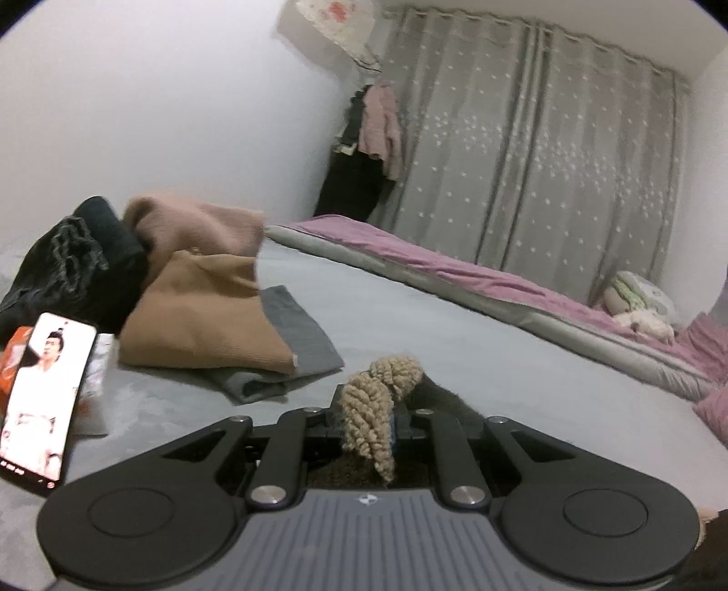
How far apart, point to point, are point (284, 391) and point (565, 286) in m? Tell me briefly. Answer: The straight-line distance between point (284, 391) and point (565, 286) is 2.26 m.
Please report the distance between the lens and point (119, 403). [m] Tell me briefly. Answer: From the viewpoint of this photo, point (119, 403) is 0.27 m away.
How much distance lies between point (394, 238) and point (516, 62), point to point in m? Tell me briefly. Answer: The distance from point (394, 238) to point (516, 62) is 1.92 m.
Which is nearer to the camera, would you say: point (320, 187) or point (394, 238)? Tell me briefly. Answer: Between point (394, 238) and point (320, 187), the nearer to the camera turns out to be point (394, 238).
Distance from camera: which is greater, point (516, 62) or point (284, 391)? Tell me briefly. Answer: Out of point (516, 62) and point (284, 391), the one further from the camera is point (516, 62).
I'd like to know which is nearer the camera: point (565, 286) or point (184, 255). Tell me briefly. Answer: Between point (565, 286) and point (184, 255), the one that comes first in depth is point (184, 255).
